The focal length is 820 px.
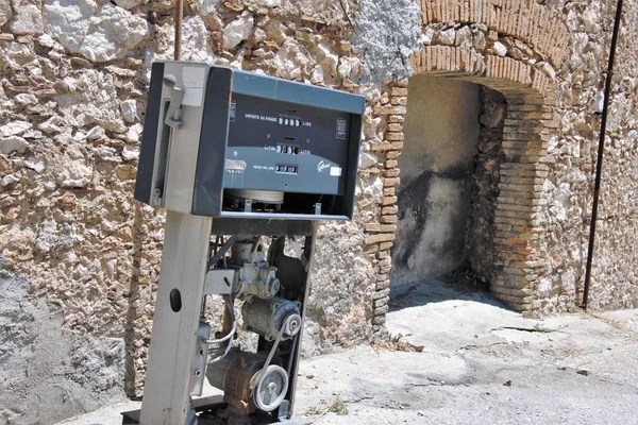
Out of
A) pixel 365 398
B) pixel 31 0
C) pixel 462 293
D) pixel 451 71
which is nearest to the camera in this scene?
pixel 31 0

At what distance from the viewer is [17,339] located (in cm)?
411

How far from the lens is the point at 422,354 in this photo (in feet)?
20.9

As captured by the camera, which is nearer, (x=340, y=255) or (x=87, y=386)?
(x=87, y=386)

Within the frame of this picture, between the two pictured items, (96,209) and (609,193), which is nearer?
(96,209)

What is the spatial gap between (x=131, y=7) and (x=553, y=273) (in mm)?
5542

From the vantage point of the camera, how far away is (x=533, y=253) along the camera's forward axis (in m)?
8.04

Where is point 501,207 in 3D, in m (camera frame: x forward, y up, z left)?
(8.14, 0.05, -1.81)

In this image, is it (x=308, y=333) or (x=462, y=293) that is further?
(x=462, y=293)

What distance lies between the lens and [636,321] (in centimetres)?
923

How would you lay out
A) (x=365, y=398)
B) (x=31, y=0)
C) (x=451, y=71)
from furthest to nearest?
(x=451, y=71), (x=365, y=398), (x=31, y=0)

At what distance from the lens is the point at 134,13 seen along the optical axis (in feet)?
14.7

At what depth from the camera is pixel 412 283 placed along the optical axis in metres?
8.00

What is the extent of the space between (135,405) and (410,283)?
3887 mm

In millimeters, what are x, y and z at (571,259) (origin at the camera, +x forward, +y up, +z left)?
(8719, -502, -2677)

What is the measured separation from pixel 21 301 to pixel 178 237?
1125 millimetres

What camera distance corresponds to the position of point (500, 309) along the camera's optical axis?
26.1 ft

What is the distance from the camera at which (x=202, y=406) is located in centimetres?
399

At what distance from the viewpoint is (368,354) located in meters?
6.14

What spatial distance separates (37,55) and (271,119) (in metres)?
1.35

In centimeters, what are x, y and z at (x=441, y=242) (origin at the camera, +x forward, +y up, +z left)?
(828, -31, -124)

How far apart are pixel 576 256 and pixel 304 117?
5.85m

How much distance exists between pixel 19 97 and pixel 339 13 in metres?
2.48
